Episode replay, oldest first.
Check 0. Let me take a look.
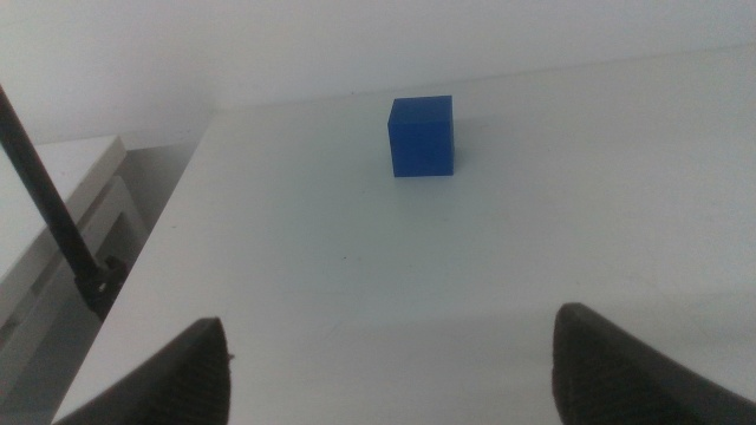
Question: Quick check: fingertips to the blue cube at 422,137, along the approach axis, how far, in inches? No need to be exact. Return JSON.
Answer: {"value_in": 12}

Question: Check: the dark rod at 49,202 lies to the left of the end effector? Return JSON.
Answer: {"value": true}

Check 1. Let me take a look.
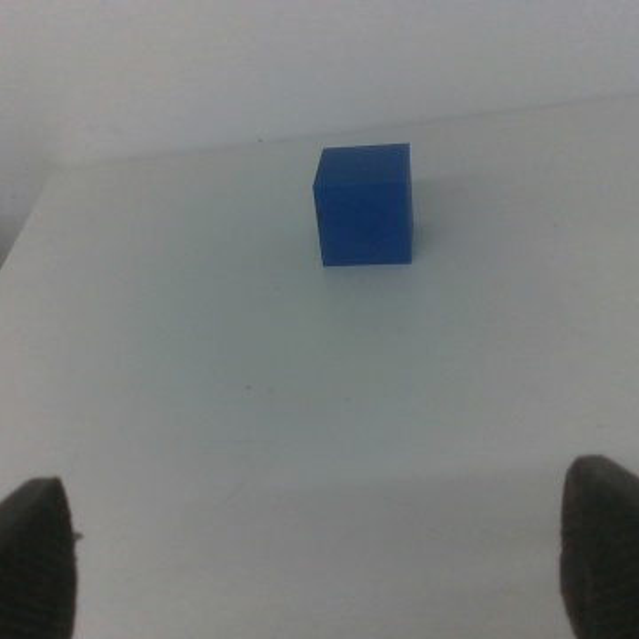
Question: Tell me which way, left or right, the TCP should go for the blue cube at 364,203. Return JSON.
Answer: {"value": "right"}

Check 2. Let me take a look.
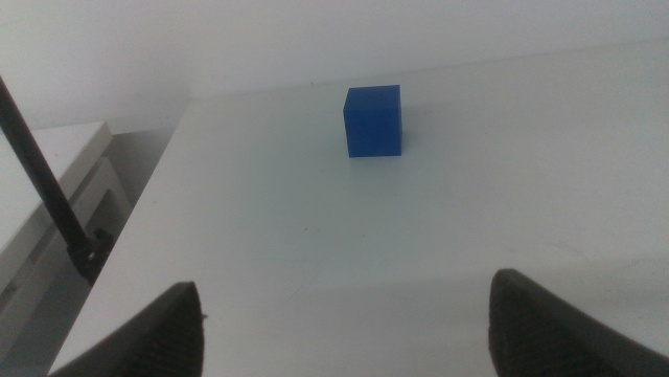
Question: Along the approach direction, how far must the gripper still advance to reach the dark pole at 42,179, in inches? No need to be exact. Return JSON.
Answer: {"value_in": 11}

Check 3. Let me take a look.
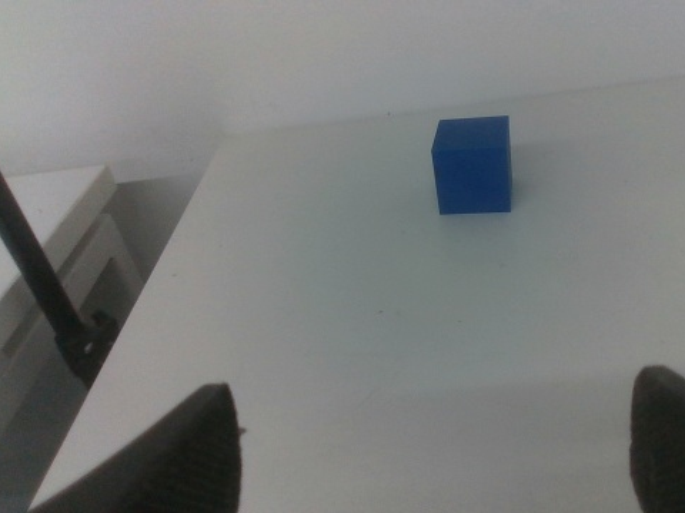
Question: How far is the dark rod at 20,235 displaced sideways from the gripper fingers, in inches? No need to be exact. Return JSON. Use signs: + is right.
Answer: {"right_in": -10}

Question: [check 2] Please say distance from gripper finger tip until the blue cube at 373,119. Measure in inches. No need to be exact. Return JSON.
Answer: {"value_in": 12}

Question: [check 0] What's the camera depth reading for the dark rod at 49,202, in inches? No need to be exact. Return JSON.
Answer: {"value_in": 16}

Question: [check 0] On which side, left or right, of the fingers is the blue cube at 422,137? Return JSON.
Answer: {"value": "right"}

